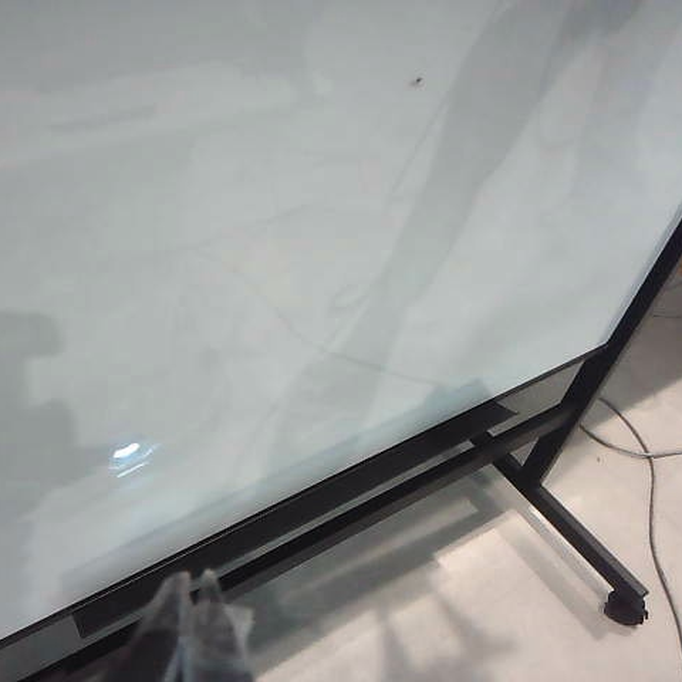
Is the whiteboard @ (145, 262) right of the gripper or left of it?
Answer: Left.
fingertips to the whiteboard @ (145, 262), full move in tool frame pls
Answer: Left by 0.064 m; down by 0.073 m; forward by 0.315 m.
